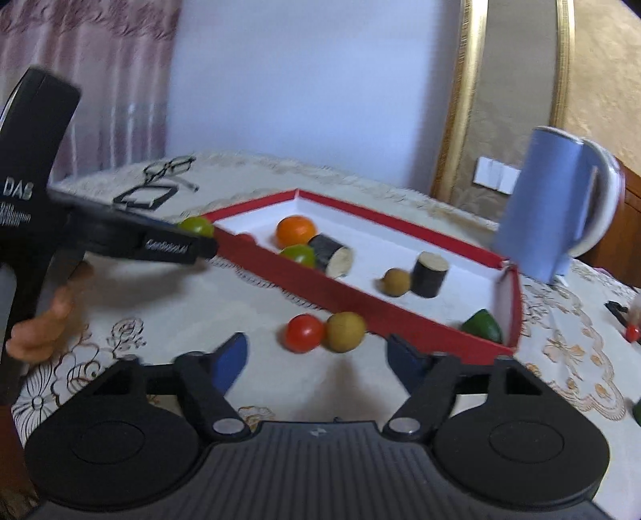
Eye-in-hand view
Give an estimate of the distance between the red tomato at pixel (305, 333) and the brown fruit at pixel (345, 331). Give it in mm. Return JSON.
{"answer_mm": 27}
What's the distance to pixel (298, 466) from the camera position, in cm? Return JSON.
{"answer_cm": 4.6}
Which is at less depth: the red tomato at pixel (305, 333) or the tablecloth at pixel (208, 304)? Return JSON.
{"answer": "red tomato"}
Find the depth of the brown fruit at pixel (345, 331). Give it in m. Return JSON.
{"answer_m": 0.194}
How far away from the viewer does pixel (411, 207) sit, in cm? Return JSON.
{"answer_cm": 58.1}
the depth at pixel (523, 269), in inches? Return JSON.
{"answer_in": 14.9}
